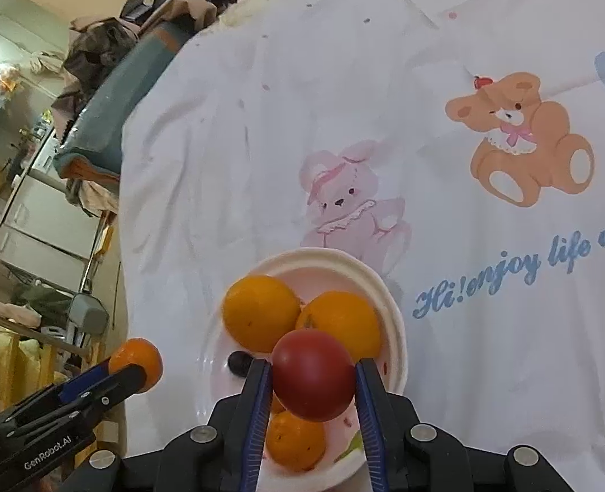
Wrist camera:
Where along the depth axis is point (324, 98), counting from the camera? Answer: 15 inches
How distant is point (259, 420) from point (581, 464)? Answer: 7 inches
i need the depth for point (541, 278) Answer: 7 inches
